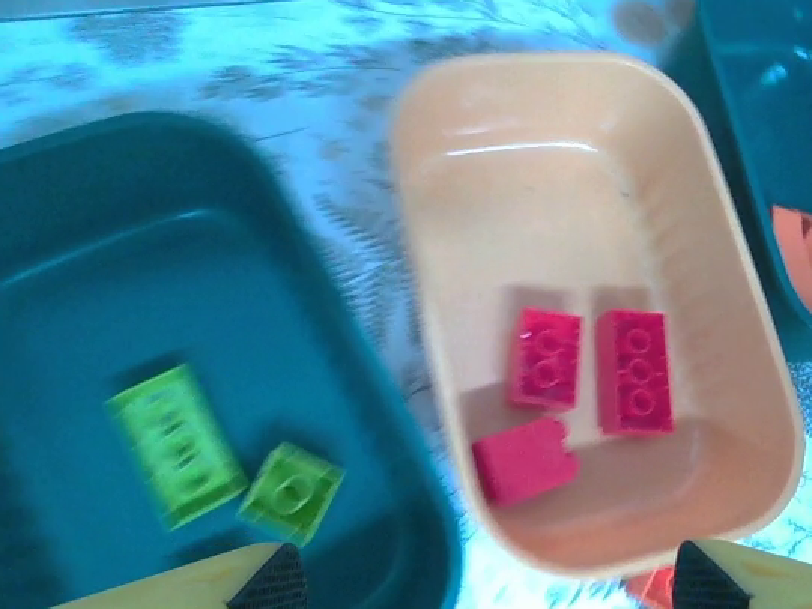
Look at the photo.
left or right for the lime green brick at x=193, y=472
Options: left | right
left
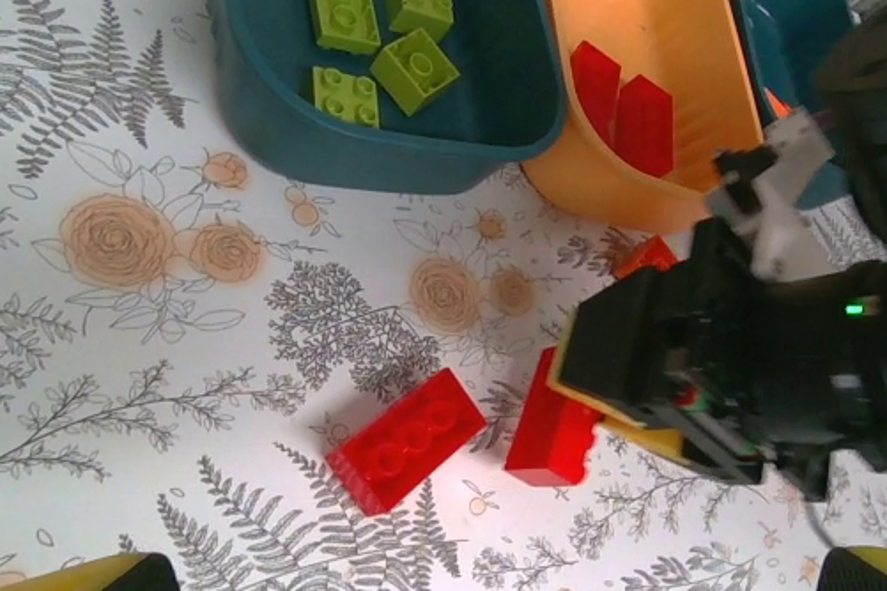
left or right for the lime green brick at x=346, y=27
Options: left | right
left
